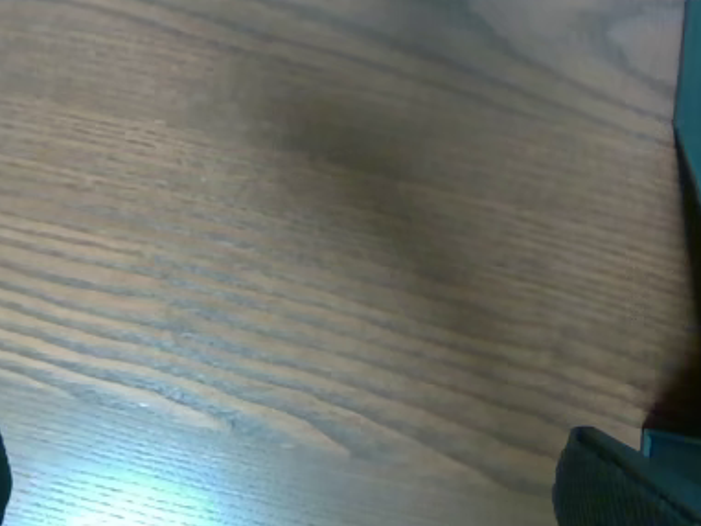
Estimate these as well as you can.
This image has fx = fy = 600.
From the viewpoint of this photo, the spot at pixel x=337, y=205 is 31.2 cm away.
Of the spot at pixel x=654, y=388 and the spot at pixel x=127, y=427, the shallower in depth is the spot at pixel x=127, y=427.
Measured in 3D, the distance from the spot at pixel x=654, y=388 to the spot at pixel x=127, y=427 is 26.7 cm.
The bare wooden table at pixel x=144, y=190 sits 29.5 cm from the camera.
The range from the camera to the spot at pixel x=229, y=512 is 28.4 cm.
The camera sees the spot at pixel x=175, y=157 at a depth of 30.0 cm.
